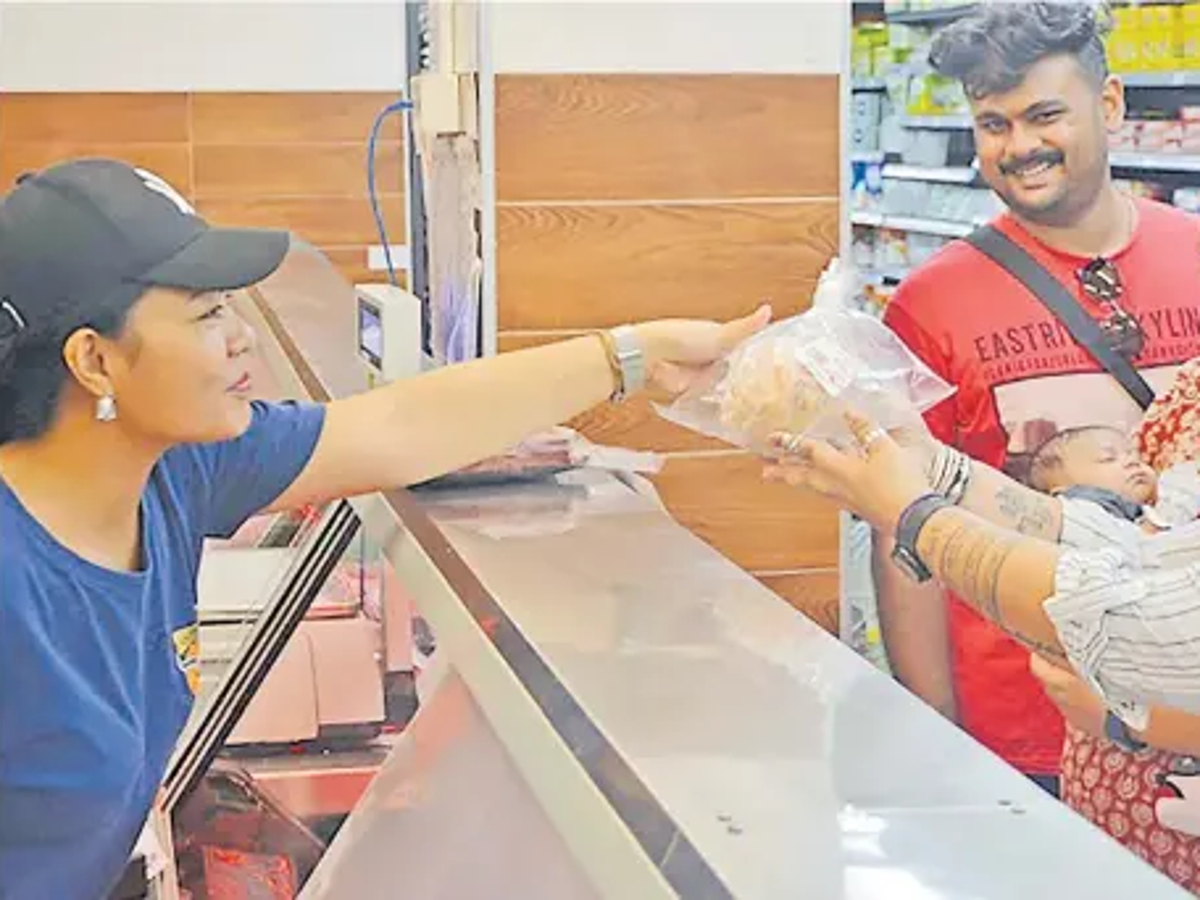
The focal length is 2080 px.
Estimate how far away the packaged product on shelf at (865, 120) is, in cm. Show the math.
Opposite edges: (870, 89), (862, 152)
True size ≈ 29.3 cm
Apparent size = √((870 − 862)² + (152 − 89)²) = 64 px
Depth = focal length × true size ÷ apparent size = 2080 × 29.3 ÷ 64 = 952.2 cm
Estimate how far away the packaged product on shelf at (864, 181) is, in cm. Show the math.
Opposite edges: (866, 153), (866, 209)
True size ≈ 26.0 cm
Apparent size = 209 − 153 = 56 px
Depth = focal length × true size ÷ apparent size = 2080 × 26.0 ÷ 56 = 965.7 cm
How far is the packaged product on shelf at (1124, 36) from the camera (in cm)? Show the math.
Opposite edges: (1124, 0), (1118, 72)
True size ≈ 22.5 cm
Apparent size = √((1124 − 1118)² + (72 − 0)²) = 72 px
Depth = focal length × true size ÷ apparent size = 2080 × 22.5 ÷ 72 = 650.0 cm
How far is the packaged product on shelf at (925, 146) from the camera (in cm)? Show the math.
Opposite edges: (901, 148), (949, 148)
True size ≈ 20.2 cm
Apparent size = 949 − 901 = 48 px
Depth = focal length × true size ÷ apparent size = 2080 × 20.2 ÷ 48 = 875.3 cm
